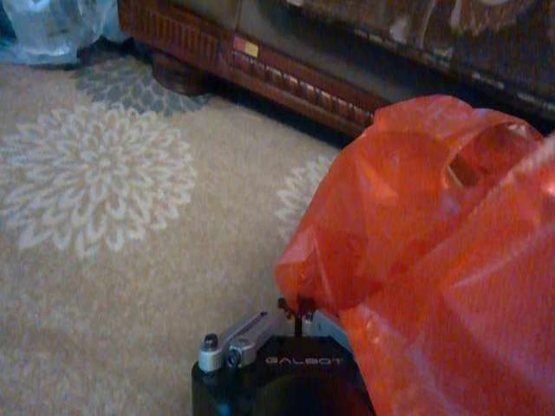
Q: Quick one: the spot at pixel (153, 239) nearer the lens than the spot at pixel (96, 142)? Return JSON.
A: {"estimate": true}
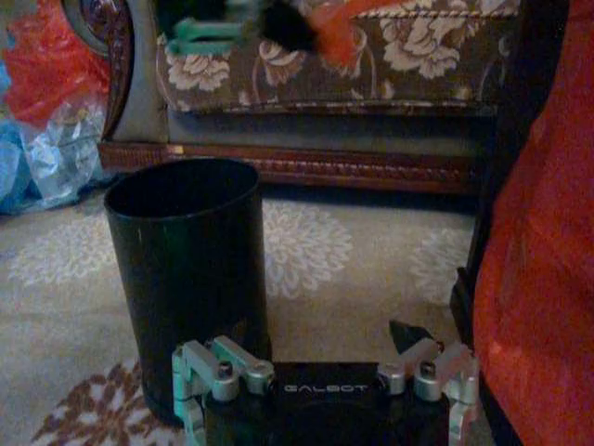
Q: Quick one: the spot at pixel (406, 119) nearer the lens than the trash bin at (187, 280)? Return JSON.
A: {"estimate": false}
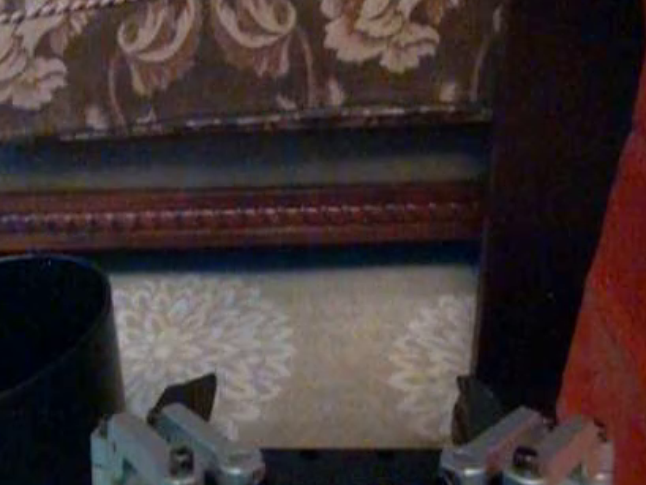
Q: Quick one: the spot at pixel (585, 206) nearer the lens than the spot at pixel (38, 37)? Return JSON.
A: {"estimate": true}
